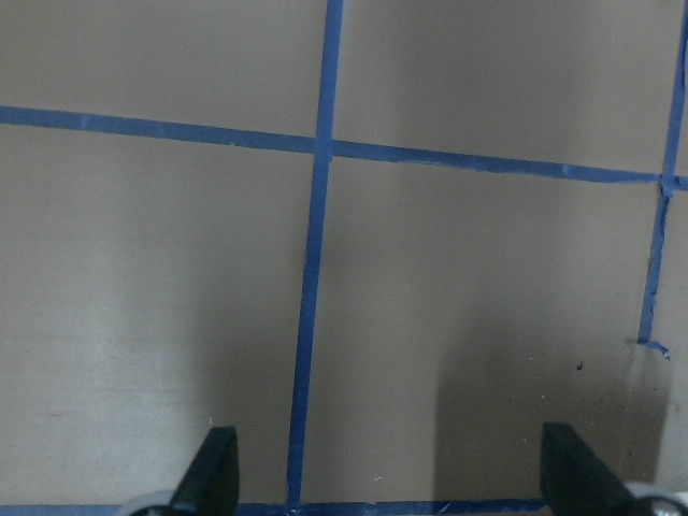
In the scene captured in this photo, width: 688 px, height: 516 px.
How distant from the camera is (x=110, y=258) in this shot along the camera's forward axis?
0.299 meters

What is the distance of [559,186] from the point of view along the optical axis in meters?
0.340

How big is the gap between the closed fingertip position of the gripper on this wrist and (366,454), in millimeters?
188

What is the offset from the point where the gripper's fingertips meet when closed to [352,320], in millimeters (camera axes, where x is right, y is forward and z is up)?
(-9, 165, 18)

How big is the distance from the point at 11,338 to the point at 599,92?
40.6cm

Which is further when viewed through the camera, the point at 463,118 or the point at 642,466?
the point at 642,466

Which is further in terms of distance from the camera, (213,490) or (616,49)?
(616,49)

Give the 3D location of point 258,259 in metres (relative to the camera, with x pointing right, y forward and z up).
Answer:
(-0.055, 0.313, 0.000)

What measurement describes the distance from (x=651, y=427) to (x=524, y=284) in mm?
151

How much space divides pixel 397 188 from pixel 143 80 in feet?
0.546

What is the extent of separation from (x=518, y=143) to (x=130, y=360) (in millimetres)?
285

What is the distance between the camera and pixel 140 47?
292 mm

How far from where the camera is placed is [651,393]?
36.4 cm

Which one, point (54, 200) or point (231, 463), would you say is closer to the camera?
point (231, 463)

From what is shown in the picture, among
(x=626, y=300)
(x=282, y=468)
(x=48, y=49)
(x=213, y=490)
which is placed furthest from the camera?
(x=626, y=300)

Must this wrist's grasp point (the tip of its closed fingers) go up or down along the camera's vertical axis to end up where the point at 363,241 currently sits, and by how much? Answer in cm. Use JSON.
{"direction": "up", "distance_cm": 7.0}

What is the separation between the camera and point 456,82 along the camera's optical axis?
1.060 ft

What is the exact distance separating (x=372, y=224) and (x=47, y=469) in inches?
9.85

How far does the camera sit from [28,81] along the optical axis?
0.284 meters

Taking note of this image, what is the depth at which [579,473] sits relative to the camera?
0.120 m

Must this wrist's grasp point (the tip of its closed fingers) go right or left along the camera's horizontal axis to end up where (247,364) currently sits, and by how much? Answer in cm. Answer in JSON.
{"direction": "left", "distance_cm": 7.5}

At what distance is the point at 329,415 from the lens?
1.075ft

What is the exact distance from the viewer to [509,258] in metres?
0.338

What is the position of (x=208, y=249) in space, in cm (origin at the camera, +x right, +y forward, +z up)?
(-8.6, 30.7, 0.6)

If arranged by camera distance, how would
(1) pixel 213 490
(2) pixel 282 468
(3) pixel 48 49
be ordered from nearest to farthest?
(1) pixel 213 490 → (3) pixel 48 49 → (2) pixel 282 468

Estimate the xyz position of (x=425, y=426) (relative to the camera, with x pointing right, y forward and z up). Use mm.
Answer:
(53, 338, -113)

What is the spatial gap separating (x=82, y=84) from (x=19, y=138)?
4.7 centimetres
